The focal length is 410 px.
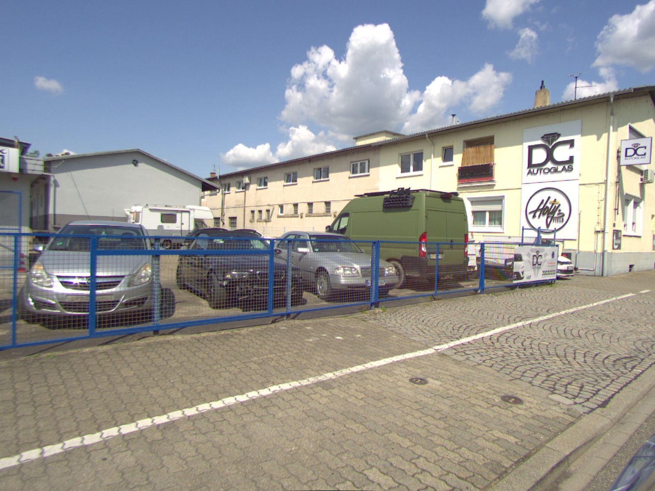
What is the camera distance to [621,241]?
1674 centimetres

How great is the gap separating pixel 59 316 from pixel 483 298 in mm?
8118

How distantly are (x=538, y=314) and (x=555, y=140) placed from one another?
44.5 feet

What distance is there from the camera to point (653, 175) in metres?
18.5

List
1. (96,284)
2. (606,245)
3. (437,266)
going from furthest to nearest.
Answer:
(606,245) > (437,266) > (96,284)

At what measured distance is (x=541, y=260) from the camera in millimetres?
12234

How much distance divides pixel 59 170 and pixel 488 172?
2811 centimetres

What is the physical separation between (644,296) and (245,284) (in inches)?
422

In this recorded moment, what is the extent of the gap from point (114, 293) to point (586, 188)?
60.8 feet

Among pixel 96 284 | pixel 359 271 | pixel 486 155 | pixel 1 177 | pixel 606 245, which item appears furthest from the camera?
pixel 486 155

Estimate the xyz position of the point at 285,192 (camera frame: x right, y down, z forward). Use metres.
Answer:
(-3.64, -4.37, 35.06)

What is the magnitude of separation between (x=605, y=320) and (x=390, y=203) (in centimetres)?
548

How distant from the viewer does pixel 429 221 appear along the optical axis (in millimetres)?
10166

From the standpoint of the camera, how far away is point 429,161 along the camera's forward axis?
23535 mm

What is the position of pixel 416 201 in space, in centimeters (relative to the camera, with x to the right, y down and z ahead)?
(227, -107, 1031)

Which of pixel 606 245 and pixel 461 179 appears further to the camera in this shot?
pixel 461 179

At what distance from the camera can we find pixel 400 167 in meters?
25.4

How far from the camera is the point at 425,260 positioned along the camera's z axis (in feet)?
28.3

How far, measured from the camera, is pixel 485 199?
69.1 feet

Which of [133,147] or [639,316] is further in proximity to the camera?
[133,147]

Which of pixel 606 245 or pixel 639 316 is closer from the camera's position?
pixel 639 316

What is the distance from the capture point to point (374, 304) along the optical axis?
8.21 m

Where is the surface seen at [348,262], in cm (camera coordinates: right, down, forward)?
(43, 35, 847)
